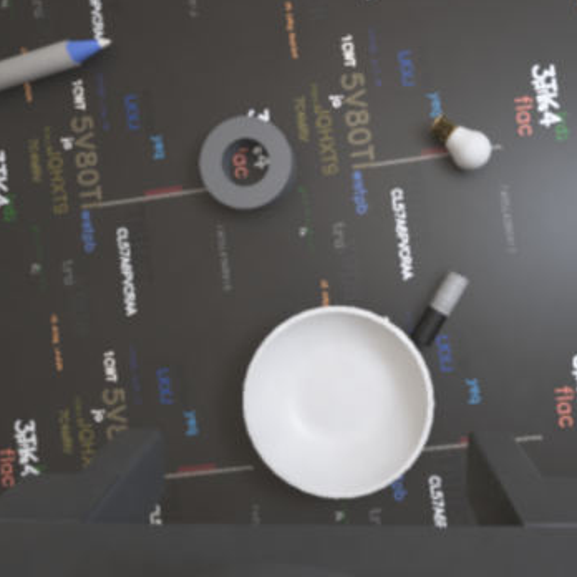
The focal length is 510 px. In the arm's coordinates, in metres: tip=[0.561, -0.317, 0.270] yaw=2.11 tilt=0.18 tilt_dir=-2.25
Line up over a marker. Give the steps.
Marker: at (10, 72)
Spot straight below the gripper: (349, 369)
Error right in the image ≈ -0.231 m
Error up in the image ≈ 0.201 m
Image right, in the arm's axes = (cos(yaw), sin(yaw)) = (cos(2.11), sin(2.11)) = (-0.513, 0.858)
Image up, in the arm's axes = (-sin(yaw), cos(yaw)) = (-0.858, -0.513)
Move = error right · image right + error up · image up = -0.231 · (-0.513, 0.858) + 0.201 · (-0.858, -0.513) = (-0.054, -0.301) m
Target = tip + move = (0.561, -0.317) + (-0.054, -0.301) = (0.507, -0.618) m
Length of the move = √((-0.054)² + (-0.301)²) = 0.306 m
Lined up before the move (within 0.02 m)? 0.306 ≥ 0.02, so no
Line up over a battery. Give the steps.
Battery: at (440, 307)
Spot straight below the gripper: (349, 369)
Error right in the image ≈ 0.059 m
Error up in the image ≈ 0.042 m
Image right, in the arm's axes = (cos(yaw), sin(yaw)) = (cos(2.11), sin(2.11)) = (-0.513, 0.858)
Image up, in the arm's axes = (-sin(yaw), cos(yaw)) = (-0.858, -0.513)
Move = error right · image right + error up · image up = 0.059 · (-0.513, 0.858) + 0.042 · (-0.858, -0.513) = (-0.066, 0.029) m
Target = tip + move = (0.561, -0.317) + (-0.066, 0.029) = (0.495, -0.288) m
Length of the move = √((-0.066)² + 0.029²) = 0.072 m
Lined up before the move (within 0.02 m)? 0.072 ≥ 0.02, so no
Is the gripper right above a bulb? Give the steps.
Bulb: at (463, 143)
Spot straight below the gripper: (349, 369)
Error right in the image ≈ 0.073 m
Error up in the image ≈ 0.145 m
Image right, in the arm's axes = (cos(yaw), sin(yaw)) = (cos(2.11), sin(2.11)) = (-0.513, 0.858)
Image up, in the arm's axes = (-sin(yaw), cos(yaw)) = (-0.858, -0.513)
Move = error right · image right + error up · image up = 0.073 · (-0.513, 0.858) + 0.145 · (-0.858, -0.513) = (-0.162, -0.012) m
Target = tip + move = (0.561, -0.317) + (-0.162, -0.012) = (0.399, -0.329) m
Length of the move = √((-0.162)² + (-0.012)²) = 0.162 m
Lined up (within 0.02 m)? 0.162 ≥ 0.02, so no
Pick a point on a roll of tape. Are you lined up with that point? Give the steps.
Roll of tape: at (231, 145)
Spot straight below the gripper: (349, 369)
Error right in the image ≈ -0.078 m
Error up in the image ≈ 0.149 m
Image right, in the arm's axes = (cos(yaw), sin(yaw)) = (cos(2.11), sin(2.11)) = (-0.513, 0.858)
Image up, in the arm's axes = (-sin(yaw), cos(yaw)) = (-0.858, -0.513)
Move = error right · image right + error up · image up = -0.078 · (-0.513, 0.858) + 0.149 · (-0.858, -0.513) = (-0.088, -0.143) m
Target = tip + move = (0.561, -0.317) + (-0.088, -0.143) = (0.473, -0.460) m
Length of the move = √((-0.088)² + (-0.143)²) = 0.168 m
Lined up (within 0.02 m)? 0.168 ≥ 0.02, so no
